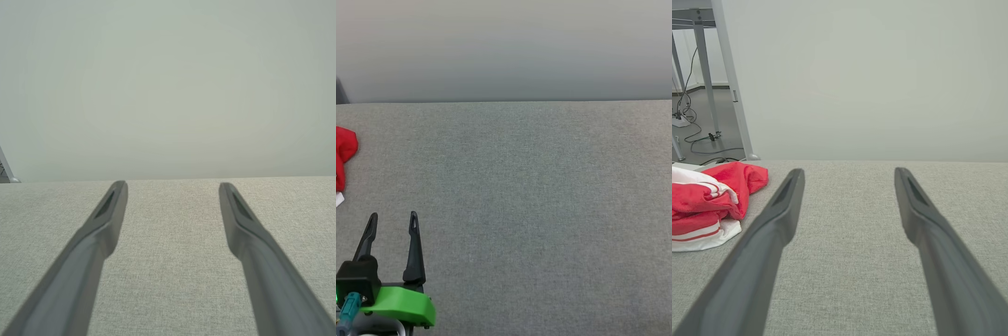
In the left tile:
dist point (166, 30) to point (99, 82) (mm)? Approx. 221 mm
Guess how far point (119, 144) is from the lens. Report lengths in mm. Approx. 703 mm
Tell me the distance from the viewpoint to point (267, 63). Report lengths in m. Approx. 0.533 m
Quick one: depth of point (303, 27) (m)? Approx. 0.488 m
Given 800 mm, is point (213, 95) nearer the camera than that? Yes
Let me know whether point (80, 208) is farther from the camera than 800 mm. No
